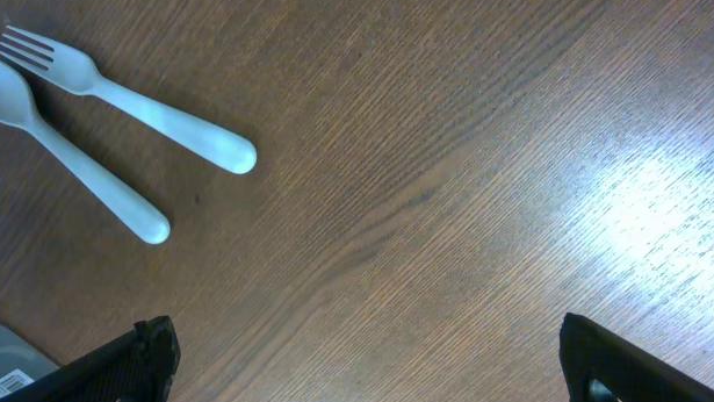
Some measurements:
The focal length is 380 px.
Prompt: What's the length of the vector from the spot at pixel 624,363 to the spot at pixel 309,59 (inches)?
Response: 8.0 in

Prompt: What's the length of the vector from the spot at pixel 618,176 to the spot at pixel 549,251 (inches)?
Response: 2.3 in

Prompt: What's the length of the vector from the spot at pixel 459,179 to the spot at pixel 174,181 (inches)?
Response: 7.0 in

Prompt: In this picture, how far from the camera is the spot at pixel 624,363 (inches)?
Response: 2.8 in

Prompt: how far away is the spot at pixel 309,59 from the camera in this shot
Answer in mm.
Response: 219 mm

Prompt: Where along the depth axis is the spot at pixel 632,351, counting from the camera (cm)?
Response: 7.2 cm

